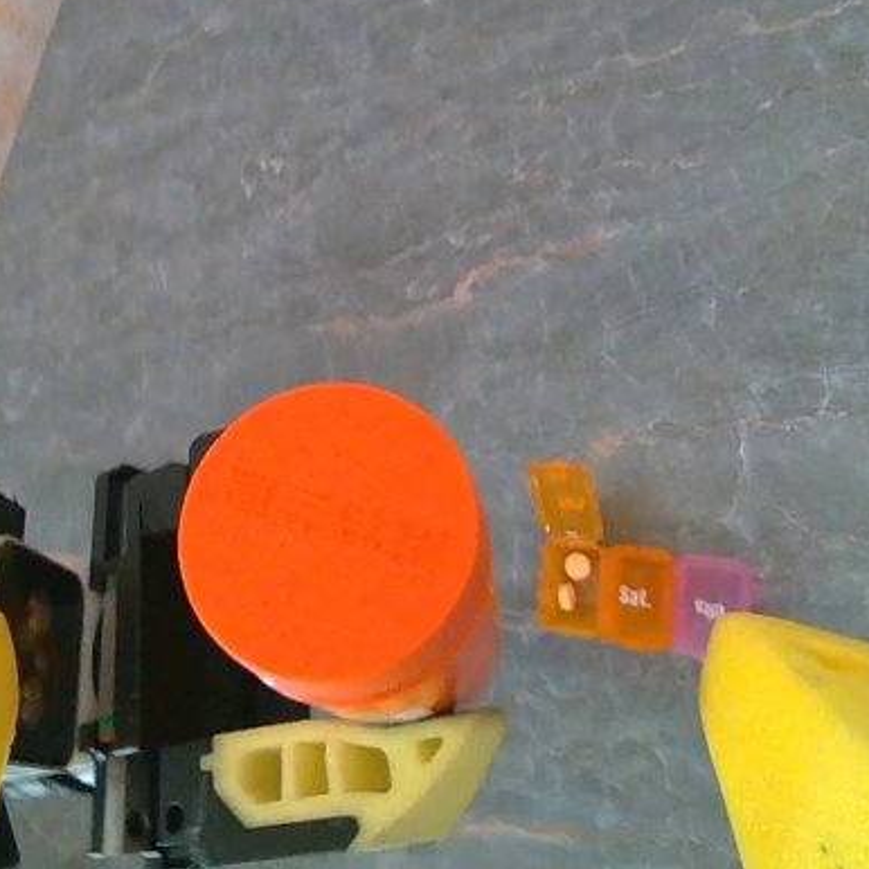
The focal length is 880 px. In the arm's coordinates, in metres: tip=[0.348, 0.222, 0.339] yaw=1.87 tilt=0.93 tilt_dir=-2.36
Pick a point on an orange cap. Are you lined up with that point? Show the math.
Orange cap: at (332, 523)
Going straight down, the gripper lands at: (789, 634)
Error right in the picture ~ -0.028 m
Error up in the picture ~ 0.019 m
Picture right, in the arm's axes = (cos(yaw), sin(yaw)) = (cos(1.87), sin(1.87)) = (-0.295, 0.956)
Picture up, in the arm's axes = (-sin(yaw), cos(yaw)) = (-0.956, -0.295)
Move = error right * picture right + error up * picture up = -0.028 * (-0.295, 0.956) + 0.019 * (-0.956, -0.295) = (-0.010, -0.032) m
Goal = tip + move = (0.348, 0.222) + (-0.010, -0.032) = (0.338, 0.190) m
Distance to move = sqrt((-0.010)**2 + (-0.032)**2) = 0.034 m
Lined up (within 0.02 m)? 0.034 >= 0.02, so no
